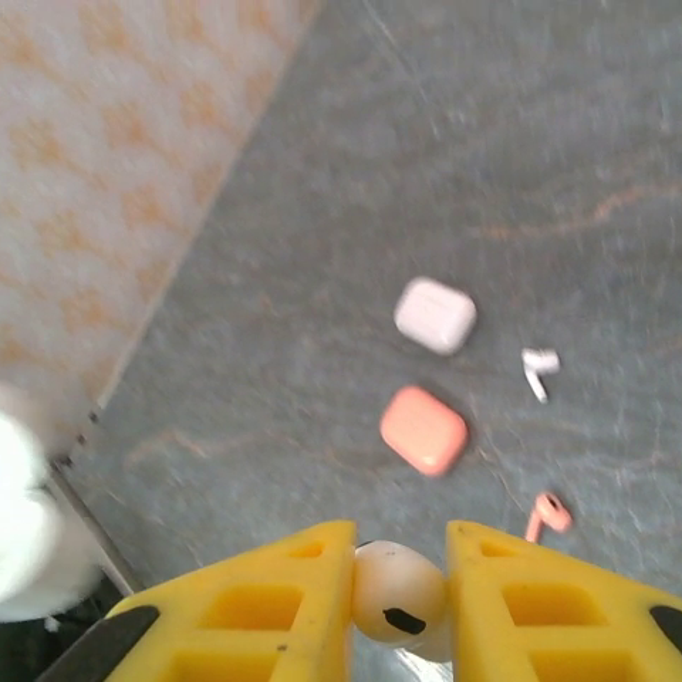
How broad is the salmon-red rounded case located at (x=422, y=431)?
approximately 2.4 inches
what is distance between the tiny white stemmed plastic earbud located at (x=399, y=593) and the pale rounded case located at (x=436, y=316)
approximately 12.3 inches
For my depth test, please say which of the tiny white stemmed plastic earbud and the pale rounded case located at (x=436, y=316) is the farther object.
the pale rounded case
